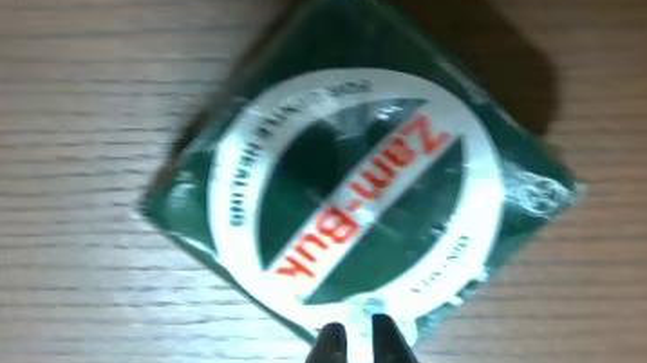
How wide is the dark green packet, for grasping purposes?
(A) 4 centimeters
(B) 1 centimeter
(C) 2 centimeters
(D) 6 centimeters
Answer: (D) 6 centimeters
If I'm looking through this camera, how far away is the dark green packet?
(A) 15 centimeters
(B) 11 centimeters
Answer: (B) 11 centimeters
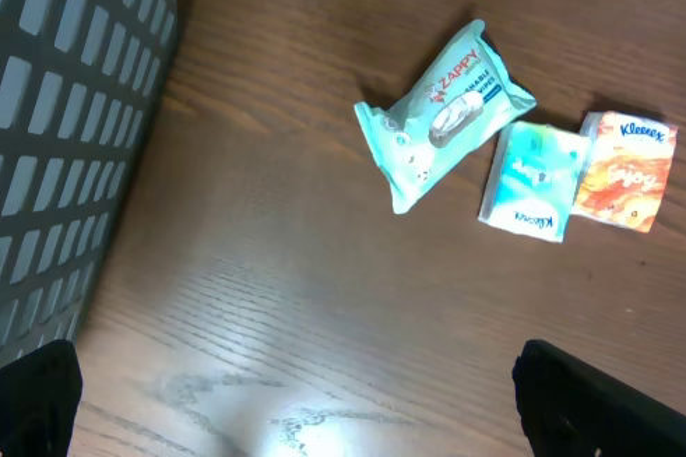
How wide is the orange tissue pack near <626, 172>, for grasping purposes?
(A) 7 centimeters
(B) 3 centimeters
(C) 5 centimeters
(D) 4 centimeters
Answer: (C) 5 centimeters
If I'm looking through this camera, how far away is the teal wipes pack near <464, 101>?
(A) 54 centimeters
(B) 30 centimeters
Answer: (B) 30 centimeters
